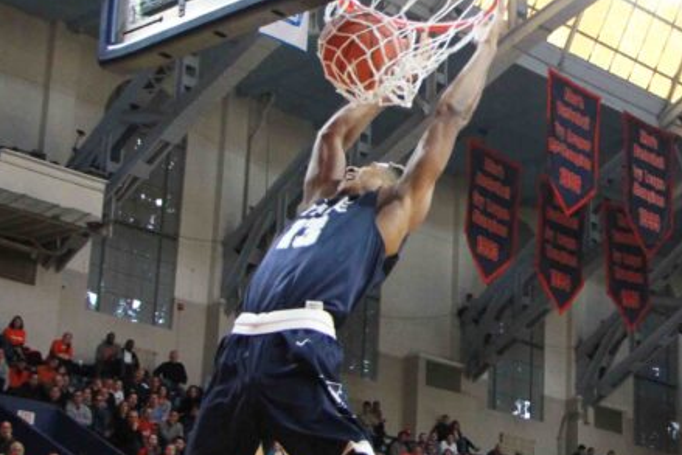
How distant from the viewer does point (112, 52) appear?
27.2ft

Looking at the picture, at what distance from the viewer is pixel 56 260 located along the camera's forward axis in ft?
78.8

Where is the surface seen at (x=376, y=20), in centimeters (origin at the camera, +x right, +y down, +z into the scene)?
(18, -102, 786)

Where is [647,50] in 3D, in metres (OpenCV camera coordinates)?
(5.54, -3.22, 28.33)

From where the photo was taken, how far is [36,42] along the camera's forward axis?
24.8 meters

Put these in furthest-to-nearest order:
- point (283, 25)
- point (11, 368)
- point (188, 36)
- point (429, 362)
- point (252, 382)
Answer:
point (429, 362)
point (11, 368)
point (283, 25)
point (188, 36)
point (252, 382)

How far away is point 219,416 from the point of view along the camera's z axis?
595 centimetres

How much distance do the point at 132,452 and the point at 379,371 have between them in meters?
8.23

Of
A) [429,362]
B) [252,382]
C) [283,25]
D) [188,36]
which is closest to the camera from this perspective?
[252,382]

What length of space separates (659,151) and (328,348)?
68.4 feet

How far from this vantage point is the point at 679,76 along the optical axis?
28104mm

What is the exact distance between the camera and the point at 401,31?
7825mm

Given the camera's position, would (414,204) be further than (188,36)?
No

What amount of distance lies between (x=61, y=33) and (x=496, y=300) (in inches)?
370

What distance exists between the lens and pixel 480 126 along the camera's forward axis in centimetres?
2834

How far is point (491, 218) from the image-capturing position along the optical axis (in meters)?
24.7

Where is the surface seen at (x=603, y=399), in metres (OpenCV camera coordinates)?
(5.40, 3.56, 32.34)

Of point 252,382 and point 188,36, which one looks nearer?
point 252,382

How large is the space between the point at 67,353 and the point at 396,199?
16.8 meters

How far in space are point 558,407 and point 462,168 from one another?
522 centimetres

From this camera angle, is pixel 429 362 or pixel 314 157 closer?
pixel 314 157

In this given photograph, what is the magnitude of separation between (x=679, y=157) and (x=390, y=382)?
6.60 meters

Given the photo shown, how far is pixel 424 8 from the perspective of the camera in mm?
9890
